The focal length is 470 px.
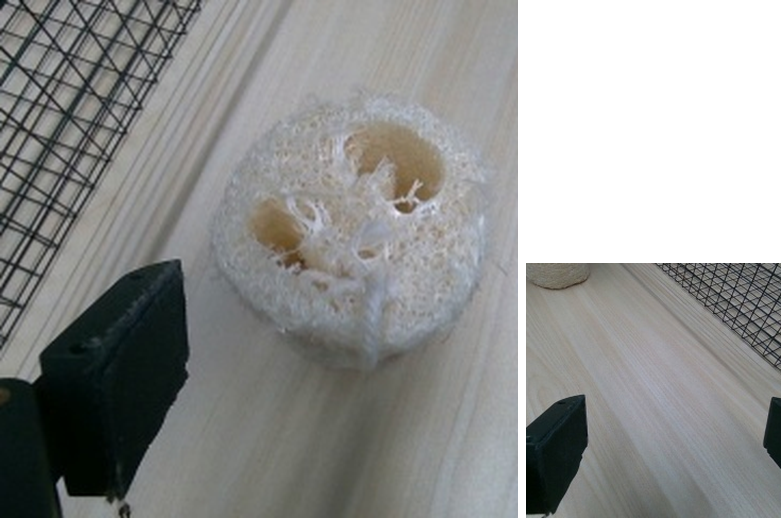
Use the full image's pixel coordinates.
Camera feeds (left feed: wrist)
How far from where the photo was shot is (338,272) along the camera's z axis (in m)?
0.091

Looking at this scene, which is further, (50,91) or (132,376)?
(50,91)

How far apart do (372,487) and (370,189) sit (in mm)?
108

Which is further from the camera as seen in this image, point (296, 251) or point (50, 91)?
point (50, 91)

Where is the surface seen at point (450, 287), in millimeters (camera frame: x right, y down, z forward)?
(36, 6, 86)

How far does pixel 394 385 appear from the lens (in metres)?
0.160

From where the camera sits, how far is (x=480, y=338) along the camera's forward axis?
160 millimetres

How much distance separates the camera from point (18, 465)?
0.182 ft

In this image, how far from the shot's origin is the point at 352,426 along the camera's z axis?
0.522 feet

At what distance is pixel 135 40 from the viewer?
216 millimetres

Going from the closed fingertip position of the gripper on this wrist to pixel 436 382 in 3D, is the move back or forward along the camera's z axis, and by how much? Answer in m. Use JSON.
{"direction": "forward", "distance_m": 0.047}

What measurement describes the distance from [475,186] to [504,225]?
0.090 meters

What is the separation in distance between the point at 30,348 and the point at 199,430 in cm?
7.1

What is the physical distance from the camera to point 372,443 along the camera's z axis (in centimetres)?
15.7

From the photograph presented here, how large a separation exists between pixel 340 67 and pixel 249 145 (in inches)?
2.04

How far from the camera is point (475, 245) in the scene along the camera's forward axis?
8.7cm

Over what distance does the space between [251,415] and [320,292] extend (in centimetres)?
9.1

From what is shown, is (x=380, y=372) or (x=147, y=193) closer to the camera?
(x=380, y=372)

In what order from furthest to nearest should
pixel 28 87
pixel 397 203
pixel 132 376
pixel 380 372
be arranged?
1. pixel 28 87
2. pixel 380 372
3. pixel 397 203
4. pixel 132 376

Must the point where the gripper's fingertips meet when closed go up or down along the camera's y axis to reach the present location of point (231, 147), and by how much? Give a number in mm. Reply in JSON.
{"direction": "up", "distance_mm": 53}

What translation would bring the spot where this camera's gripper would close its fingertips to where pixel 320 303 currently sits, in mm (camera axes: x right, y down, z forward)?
(-12, 1, -22)

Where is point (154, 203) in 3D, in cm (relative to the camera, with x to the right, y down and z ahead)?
(-4.1, -2.2, 19.3)

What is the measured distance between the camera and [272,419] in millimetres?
164

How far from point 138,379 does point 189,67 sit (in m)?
0.166

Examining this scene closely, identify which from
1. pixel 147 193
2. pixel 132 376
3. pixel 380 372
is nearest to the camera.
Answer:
pixel 132 376

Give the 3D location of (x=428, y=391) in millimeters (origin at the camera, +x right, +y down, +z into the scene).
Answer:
(59, 47, 158)

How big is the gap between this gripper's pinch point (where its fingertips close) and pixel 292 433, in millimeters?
74
